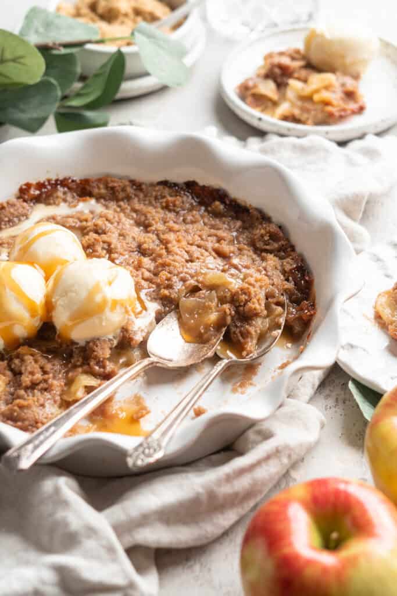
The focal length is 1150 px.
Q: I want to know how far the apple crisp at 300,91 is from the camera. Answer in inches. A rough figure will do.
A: 38 inches
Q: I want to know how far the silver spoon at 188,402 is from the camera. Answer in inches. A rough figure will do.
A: 26 inches
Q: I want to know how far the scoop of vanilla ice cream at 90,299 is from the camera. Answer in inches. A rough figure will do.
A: 28 inches
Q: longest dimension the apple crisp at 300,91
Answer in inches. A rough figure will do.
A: 4 inches
